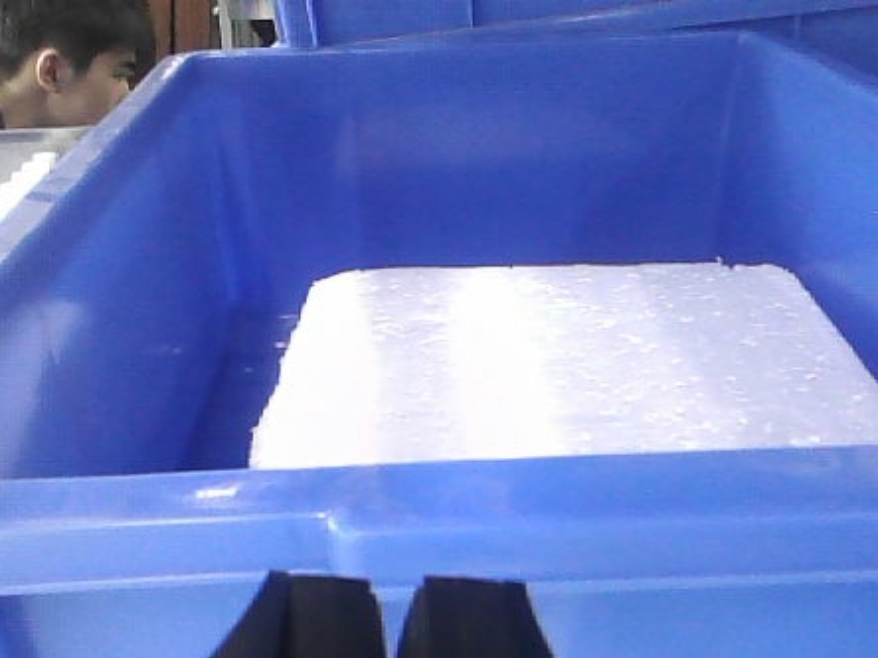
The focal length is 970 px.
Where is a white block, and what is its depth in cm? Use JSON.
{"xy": [412, 364], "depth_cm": 41.7}
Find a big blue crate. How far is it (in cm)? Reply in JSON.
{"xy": [786, 627], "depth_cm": 19.6}
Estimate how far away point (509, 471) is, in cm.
17.5
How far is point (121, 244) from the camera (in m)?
0.39
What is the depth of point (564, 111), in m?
0.58
